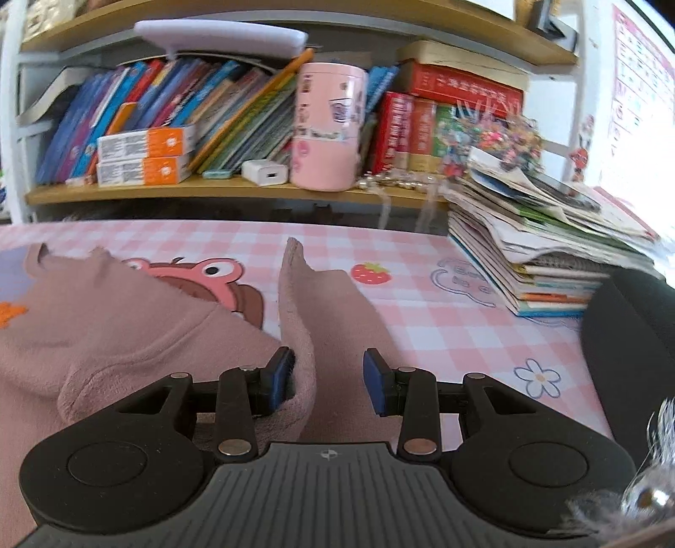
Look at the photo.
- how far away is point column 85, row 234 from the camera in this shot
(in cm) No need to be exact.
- 32 cm
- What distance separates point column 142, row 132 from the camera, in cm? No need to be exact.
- 34 cm
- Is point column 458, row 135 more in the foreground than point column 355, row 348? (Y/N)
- N
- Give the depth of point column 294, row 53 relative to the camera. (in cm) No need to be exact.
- 32 cm
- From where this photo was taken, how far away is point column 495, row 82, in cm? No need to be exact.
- 38 cm
